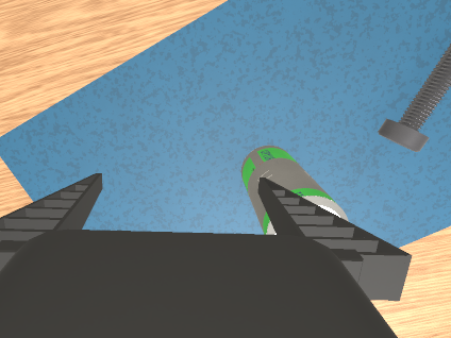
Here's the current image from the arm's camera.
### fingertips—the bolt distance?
10.1 inches

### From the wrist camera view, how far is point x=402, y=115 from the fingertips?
10.4 inches

